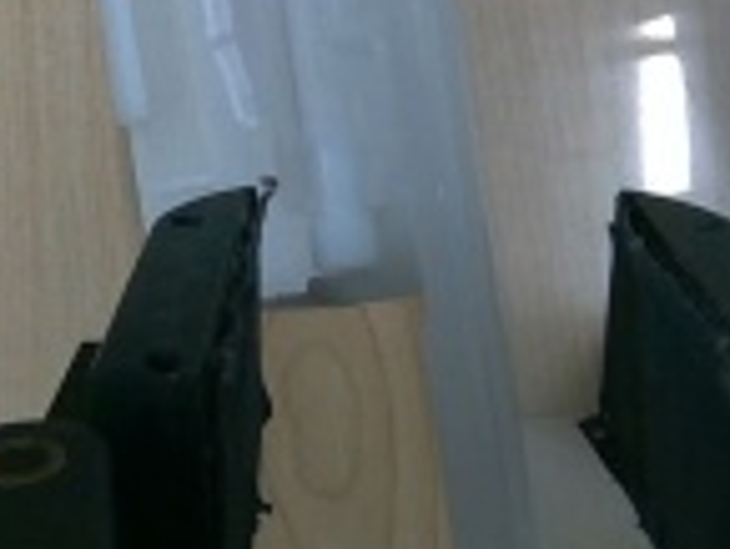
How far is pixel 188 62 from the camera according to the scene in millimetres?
173

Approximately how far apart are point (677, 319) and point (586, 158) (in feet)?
0.31

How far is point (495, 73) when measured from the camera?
177mm

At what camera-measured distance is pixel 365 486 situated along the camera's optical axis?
0.18 meters

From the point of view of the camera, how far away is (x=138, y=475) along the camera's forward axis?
7.5cm

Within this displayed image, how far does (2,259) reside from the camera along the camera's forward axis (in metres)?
0.18

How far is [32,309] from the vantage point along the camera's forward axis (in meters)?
0.18

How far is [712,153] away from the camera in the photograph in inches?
6.94

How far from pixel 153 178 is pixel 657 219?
103 mm

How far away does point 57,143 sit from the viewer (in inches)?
7.07

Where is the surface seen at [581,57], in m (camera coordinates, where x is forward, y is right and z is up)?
(0.176, 0.035, 0.035)

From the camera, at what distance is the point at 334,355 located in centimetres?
17.9

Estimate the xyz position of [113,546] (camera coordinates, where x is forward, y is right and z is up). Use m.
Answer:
(0.064, -0.015, -0.016)

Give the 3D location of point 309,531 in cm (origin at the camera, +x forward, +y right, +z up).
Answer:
(18.0, -0.9, -4.1)

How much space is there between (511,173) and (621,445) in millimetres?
85
